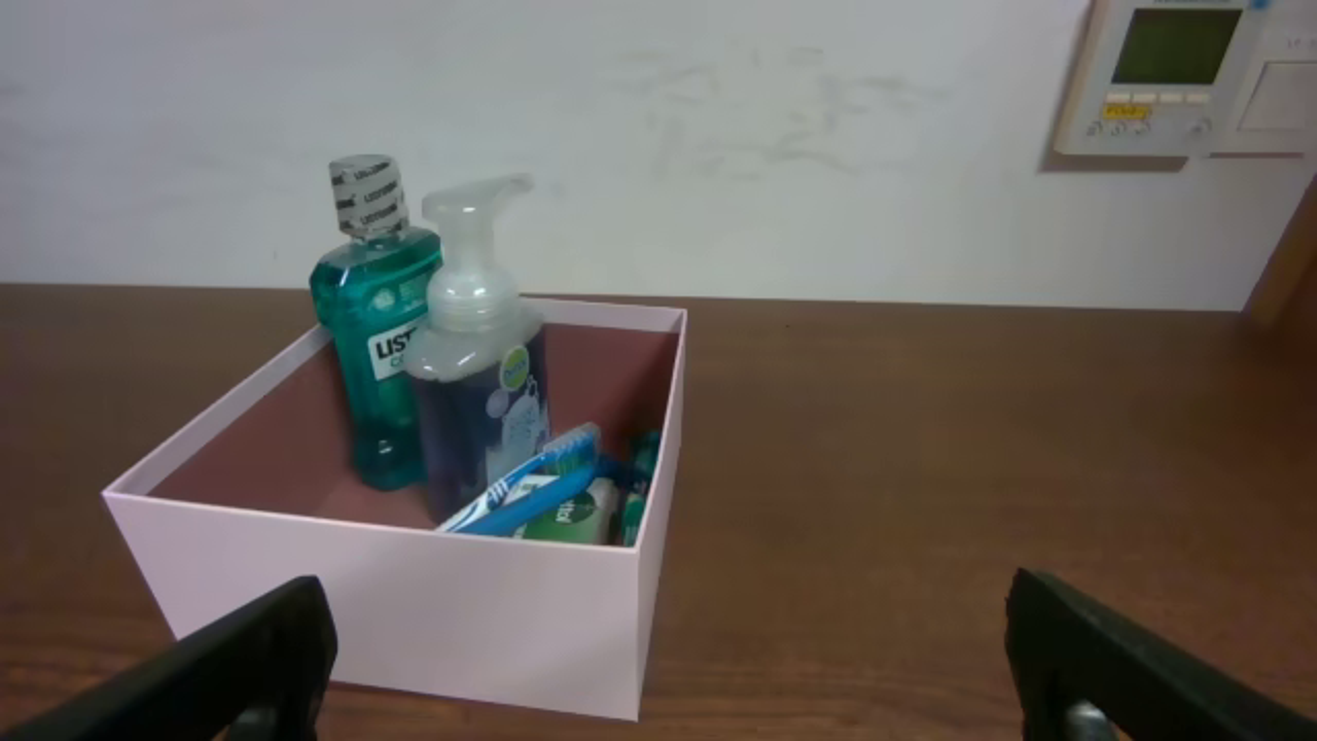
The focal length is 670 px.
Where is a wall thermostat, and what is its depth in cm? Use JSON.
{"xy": [1184, 81], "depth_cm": 51.8}
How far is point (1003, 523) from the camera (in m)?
0.362
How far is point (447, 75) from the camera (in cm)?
54.8
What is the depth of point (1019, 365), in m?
0.523
